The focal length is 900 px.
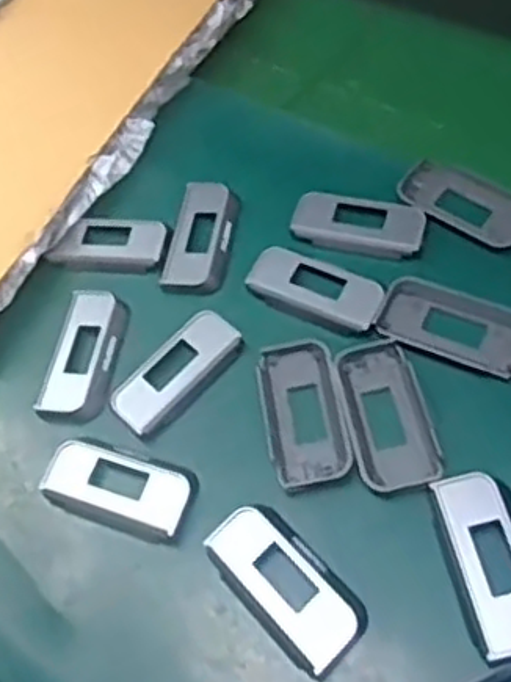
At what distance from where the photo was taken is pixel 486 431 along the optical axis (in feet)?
1.469

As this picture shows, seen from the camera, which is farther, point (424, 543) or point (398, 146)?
point (398, 146)

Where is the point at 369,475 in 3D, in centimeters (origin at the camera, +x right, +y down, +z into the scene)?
(5.3, 6.1, 44.2)

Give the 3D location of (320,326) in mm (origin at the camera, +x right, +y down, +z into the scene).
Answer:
(35, -9, 487)

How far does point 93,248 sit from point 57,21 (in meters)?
0.219

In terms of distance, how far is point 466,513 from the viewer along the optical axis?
42.3 centimetres

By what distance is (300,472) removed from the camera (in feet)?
1.482

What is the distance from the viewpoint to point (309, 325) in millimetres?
489

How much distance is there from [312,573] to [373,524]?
3.8cm

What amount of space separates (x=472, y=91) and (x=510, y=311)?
6.91 inches

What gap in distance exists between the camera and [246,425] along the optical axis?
18.47 inches

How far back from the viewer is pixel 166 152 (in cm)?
57.1

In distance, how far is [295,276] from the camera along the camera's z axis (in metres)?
0.505

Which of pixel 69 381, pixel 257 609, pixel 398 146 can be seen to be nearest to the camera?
pixel 257 609

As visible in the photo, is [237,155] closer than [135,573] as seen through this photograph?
No

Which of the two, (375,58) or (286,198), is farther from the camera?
(375,58)

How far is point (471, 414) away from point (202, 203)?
0.655 ft

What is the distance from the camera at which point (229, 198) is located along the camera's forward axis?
1.766 feet

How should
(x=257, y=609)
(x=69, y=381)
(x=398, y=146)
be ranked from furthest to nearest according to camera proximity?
(x=398, y=146), (x=69, y=381), (x=257, y=609)

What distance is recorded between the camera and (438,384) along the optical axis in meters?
0.462

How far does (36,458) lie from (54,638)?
3.37 inches

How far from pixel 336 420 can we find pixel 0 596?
0.180 m

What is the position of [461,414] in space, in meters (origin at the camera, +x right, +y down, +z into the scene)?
(0.100, 0.034, 0.453)
